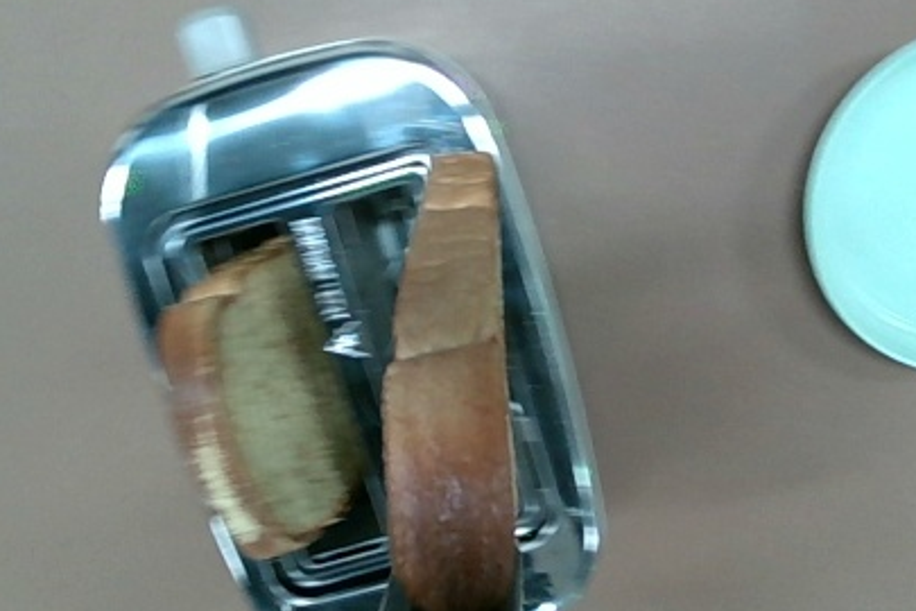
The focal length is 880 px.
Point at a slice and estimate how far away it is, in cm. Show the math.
Position in the image: (256, 388)
Opposite edges: (211, 274), (309, 540)
Span in the image = √((309 − 211)² + (540 − 274)²) = 283 px
Actual span ≈ 10.3 cm
Distance from the camera = focal length × actual span ÷ span in the image = 880 × 10.3 ÷ 283 = 32.0 cm
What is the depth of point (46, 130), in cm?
49.5
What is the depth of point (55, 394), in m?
0.525
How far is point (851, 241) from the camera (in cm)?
50.8
